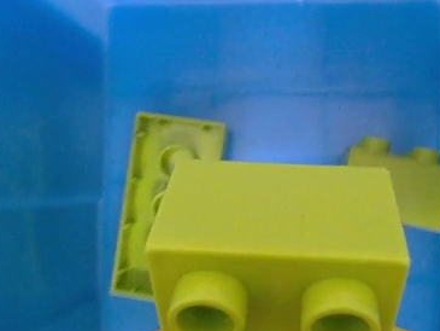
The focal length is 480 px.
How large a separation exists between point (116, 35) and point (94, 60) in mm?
14

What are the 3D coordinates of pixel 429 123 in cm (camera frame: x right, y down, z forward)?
(7.6, -1.5, 16.5)

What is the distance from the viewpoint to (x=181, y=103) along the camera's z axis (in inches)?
7.07

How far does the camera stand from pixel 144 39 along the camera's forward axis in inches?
7.13

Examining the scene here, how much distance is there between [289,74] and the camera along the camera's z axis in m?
0.173

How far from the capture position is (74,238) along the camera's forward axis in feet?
0.535

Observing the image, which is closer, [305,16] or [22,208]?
[22,208]

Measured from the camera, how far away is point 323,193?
0.205ft

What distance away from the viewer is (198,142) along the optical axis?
166 mm

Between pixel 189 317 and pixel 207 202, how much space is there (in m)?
0.015

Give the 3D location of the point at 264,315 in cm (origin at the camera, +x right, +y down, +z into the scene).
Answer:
(0.6, 2.0, 6.1)

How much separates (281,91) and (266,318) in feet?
0.405

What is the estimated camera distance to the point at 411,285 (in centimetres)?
16.3

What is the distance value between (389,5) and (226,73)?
6.4 cm

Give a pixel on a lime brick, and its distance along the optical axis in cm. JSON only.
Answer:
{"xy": [278, 248], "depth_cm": 5.5}

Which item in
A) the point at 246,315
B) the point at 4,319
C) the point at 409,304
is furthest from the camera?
the point at 409,304

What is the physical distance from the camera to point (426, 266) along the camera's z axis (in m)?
0.163

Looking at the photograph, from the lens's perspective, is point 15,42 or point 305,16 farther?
point 305,16
